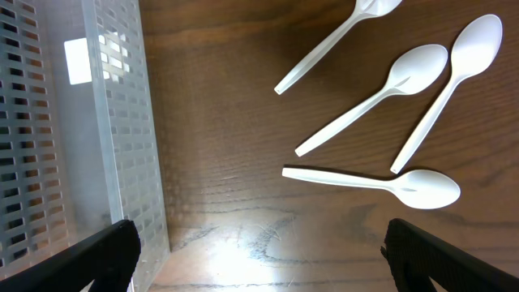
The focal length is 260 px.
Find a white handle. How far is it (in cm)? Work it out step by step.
Pixel: (427, 121)
Opposite edges: (393, 172), (455, 80)
Size in the image = √((455 - 393)² + (172 - 80)²) = 111 px
Real size ≈ 10.1 cm
Depth = focal length · real size / size in the image = 260 · 10.1 / 111 = 23.7 cm
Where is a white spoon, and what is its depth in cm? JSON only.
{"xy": [478, 41], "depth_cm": 23.6}
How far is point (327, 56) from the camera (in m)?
0.250
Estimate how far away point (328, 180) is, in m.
0.255
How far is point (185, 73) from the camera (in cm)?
26.3
